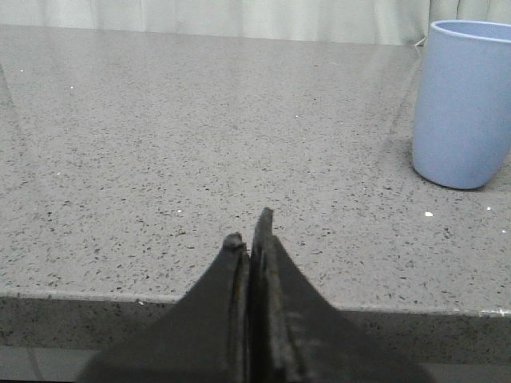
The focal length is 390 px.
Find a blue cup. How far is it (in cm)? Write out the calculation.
Location: (461, 132)
Endpoints: (461, 21), (461, 188)
Size in the image = 188 - 21 = 167 px
True size ≈ 12.0 cm
Depth = focal length * true size / size in the image = 390 * 12.0 / 167 = 28.0 cm
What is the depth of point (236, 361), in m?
0.067
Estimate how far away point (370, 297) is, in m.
0.191
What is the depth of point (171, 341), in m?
0.060
